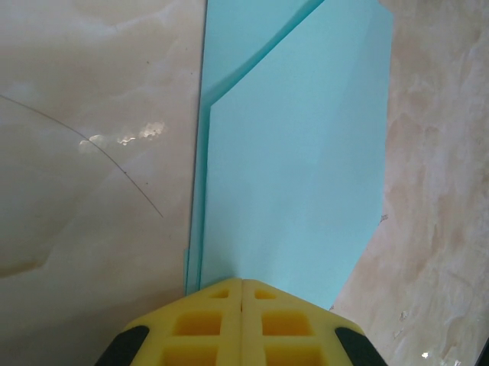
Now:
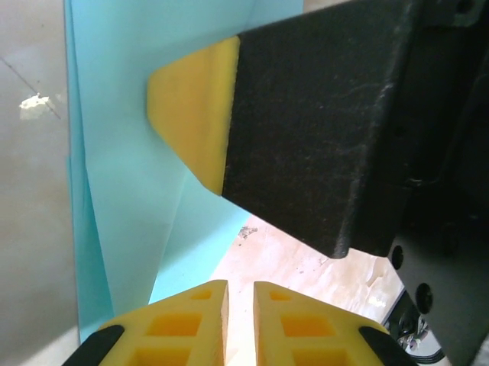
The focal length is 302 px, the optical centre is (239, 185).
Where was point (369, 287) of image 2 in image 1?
[443, 359]
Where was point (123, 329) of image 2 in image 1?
on the gripper
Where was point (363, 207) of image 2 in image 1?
out of view
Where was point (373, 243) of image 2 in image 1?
moved
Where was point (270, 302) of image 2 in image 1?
on the gripper
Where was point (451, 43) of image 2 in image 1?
out of view
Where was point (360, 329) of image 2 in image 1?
on the gripper
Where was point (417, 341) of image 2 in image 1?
out of view
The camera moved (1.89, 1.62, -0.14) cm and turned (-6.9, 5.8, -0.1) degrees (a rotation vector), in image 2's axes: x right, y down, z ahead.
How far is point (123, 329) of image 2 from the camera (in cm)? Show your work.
Match in image 1: it moves with the camera, so can't triangulate
Estimated depth: about 6.3 cm
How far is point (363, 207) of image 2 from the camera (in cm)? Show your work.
Match in image 1: out of view, so can't triangulate
Estimated depth: about 6.4 cm
